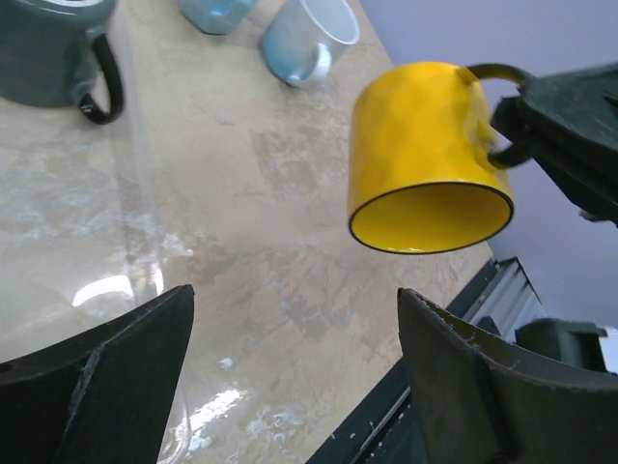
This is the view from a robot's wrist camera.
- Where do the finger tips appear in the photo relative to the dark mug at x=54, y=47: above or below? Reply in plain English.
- The finger tips appear below the dark mug at x=54, y=47 in the photo.
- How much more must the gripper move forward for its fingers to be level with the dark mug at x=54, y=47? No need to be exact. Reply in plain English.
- Looking down the gripper's axis, the fingertips are behind the dark mug at x=54, y=47 by 17cm.
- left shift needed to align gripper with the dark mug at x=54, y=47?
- Yes
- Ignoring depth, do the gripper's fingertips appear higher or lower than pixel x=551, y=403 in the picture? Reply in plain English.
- The gripper's fingertips are higher in the picture.
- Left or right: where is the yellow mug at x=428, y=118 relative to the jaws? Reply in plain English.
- The side of the gripper that the yellow mug at x=428, y=118 is on is the right.
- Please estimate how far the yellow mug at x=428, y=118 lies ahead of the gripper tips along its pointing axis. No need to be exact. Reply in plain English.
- Ignoring sideways offset, the yellow mug at x=428, y=118 is ahead of the fingertips along the gripper's axis by 9cm.
